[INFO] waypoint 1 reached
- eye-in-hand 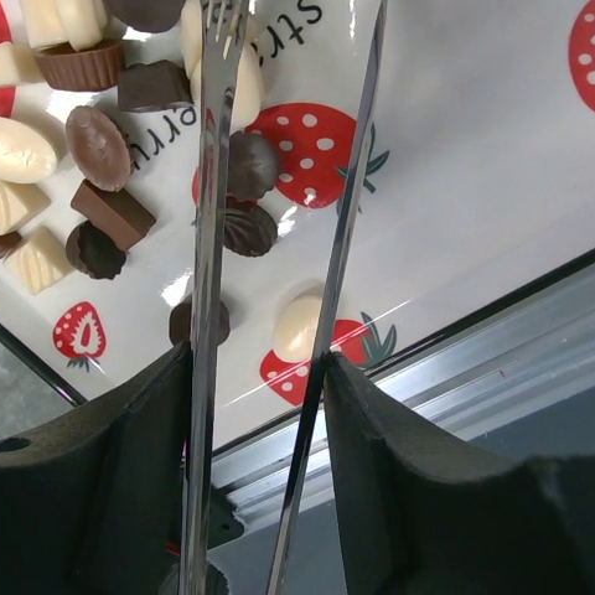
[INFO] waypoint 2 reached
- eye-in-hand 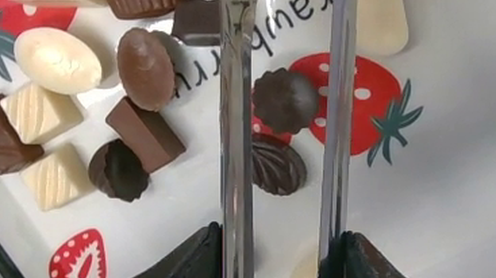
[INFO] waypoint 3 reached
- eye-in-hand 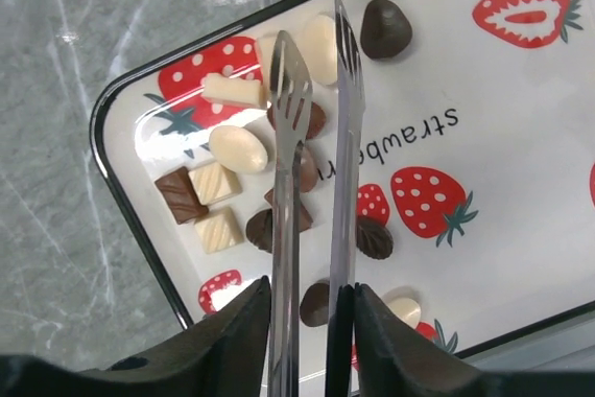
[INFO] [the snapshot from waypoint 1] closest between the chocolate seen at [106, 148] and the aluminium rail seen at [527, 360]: The chocolate
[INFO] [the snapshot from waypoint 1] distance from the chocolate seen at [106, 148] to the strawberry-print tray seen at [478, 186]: 6.6 inches
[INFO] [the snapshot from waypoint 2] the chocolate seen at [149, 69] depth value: 9.3 inches
